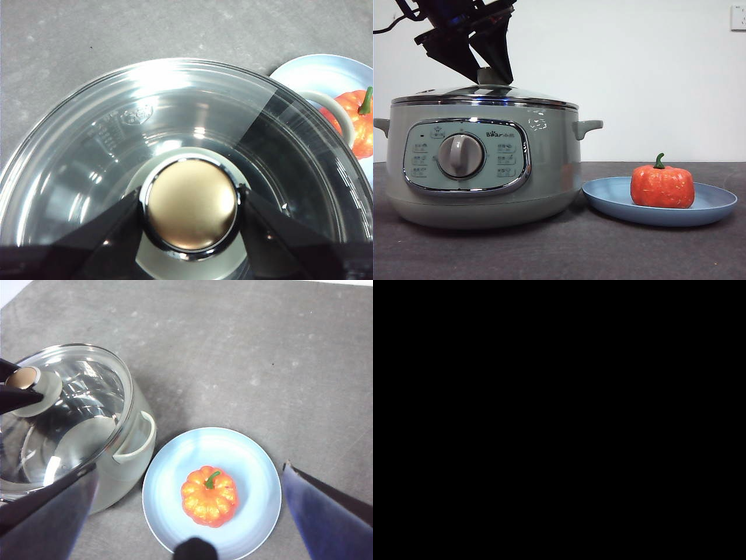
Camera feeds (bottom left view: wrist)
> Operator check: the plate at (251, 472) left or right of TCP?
right
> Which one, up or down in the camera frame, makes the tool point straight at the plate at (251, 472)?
down
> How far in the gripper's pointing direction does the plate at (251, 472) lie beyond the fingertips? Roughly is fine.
9in
